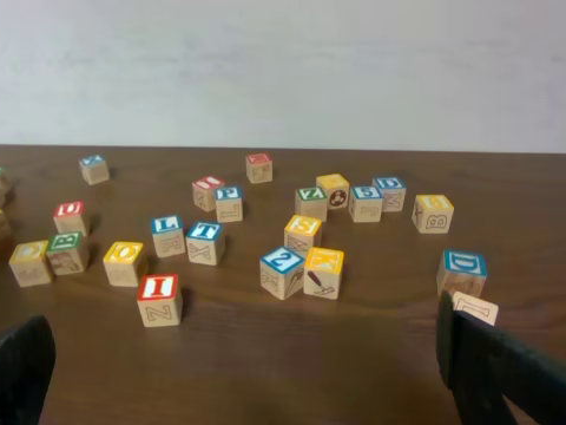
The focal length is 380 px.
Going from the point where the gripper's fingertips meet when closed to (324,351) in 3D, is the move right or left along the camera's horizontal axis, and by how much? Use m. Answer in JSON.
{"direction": "right", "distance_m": 0.041}

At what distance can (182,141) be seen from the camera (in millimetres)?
633

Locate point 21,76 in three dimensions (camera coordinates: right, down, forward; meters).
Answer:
(-0.435, -0.228, 0.590)

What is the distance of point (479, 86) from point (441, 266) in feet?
1.11

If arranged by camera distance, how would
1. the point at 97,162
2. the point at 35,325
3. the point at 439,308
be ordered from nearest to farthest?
1. the point at 35,325
2. the point at 439,308
3. the point at 97,162

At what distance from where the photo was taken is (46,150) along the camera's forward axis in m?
0.63

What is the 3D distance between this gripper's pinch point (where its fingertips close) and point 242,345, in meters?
0.21

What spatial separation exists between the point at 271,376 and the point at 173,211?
9.94 inches

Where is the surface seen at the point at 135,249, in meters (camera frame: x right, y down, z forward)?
(-0.138, 0.035, 0.345)

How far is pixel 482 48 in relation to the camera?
1.770 ft

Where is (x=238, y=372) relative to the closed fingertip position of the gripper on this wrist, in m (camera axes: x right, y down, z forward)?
(-0.022, 0.081, 0.180)

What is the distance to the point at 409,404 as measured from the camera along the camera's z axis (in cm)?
25.8

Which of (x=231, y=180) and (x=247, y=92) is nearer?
(x=231, y=180)

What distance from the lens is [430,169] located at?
55.0 centimetres

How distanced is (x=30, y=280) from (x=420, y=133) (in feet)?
1.81

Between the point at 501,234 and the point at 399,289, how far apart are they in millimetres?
151

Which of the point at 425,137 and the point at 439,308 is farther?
the point at 425,137

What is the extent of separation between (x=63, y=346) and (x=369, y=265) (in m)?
0.28

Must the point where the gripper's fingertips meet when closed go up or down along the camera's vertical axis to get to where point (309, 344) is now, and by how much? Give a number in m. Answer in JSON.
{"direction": "down", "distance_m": 0.066}

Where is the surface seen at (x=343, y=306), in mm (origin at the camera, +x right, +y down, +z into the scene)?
(50, 79, 331)

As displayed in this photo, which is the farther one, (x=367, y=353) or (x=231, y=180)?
(x=231, y=180)

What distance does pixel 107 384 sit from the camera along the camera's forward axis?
26.4 cm

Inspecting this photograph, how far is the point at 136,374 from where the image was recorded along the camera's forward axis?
0.888 ft

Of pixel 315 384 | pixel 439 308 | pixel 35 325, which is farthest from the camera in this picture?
pixel 439 308

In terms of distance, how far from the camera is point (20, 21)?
54.7 centimetres

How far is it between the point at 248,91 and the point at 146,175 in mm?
200

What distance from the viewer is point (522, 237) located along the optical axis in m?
0.42
